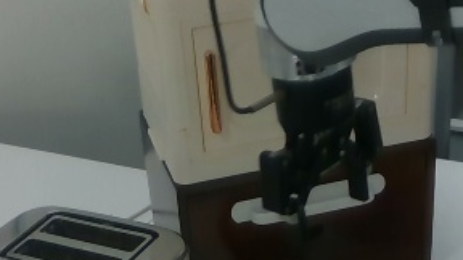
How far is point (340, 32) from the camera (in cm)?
71.5
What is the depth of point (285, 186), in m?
0.91
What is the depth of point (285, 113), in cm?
90.9
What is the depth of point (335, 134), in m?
0.94
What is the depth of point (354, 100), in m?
0.91
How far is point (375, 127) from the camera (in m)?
0.98
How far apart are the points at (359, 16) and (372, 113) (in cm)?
27.5
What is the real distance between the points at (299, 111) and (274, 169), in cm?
5.8
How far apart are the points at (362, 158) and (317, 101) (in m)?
0.12
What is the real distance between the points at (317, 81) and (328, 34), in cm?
16.7
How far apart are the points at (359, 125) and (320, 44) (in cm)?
26.6
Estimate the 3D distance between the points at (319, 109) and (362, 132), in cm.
12.3
